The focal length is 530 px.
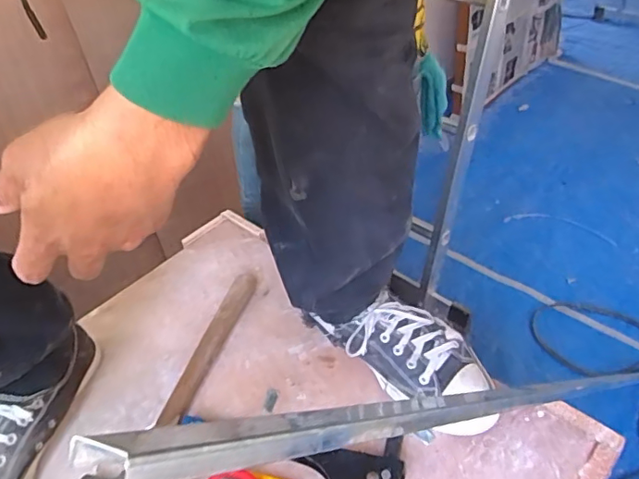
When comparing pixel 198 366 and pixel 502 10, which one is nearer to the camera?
pixel 198 366

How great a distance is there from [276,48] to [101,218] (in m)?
0.138

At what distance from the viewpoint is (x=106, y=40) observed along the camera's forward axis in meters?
1.150

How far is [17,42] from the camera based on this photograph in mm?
1083

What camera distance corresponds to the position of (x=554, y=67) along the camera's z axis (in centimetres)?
233.5

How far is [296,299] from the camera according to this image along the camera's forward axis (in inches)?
21.93

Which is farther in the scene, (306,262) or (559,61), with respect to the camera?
(559,61)

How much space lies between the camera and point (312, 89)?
1.271 ft

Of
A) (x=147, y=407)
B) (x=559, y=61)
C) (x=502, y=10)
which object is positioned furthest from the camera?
(x=559, y=61)

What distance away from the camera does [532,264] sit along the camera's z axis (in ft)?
4.906

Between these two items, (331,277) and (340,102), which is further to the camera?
(331,277)

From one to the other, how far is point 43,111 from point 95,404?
0.747 m

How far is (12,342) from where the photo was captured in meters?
0.497

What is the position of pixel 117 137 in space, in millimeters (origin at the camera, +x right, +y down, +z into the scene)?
(-98, -51, 266)

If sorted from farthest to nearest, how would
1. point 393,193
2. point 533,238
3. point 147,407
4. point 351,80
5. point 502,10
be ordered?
point 533,238
point 502,10
point 147,407
point 393,193
point 351,80

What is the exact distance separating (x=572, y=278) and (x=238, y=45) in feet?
4.567

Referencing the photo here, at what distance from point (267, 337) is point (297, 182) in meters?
0.290

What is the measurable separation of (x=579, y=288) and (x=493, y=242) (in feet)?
0.910

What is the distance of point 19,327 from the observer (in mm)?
498

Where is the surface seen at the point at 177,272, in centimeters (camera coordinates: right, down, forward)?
(-20.8, 4.7, 80.3)

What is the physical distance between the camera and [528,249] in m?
1.524

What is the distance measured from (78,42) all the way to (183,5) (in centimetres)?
104.6

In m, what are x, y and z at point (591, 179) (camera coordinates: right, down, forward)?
(0.900, -0.198, 1.703)
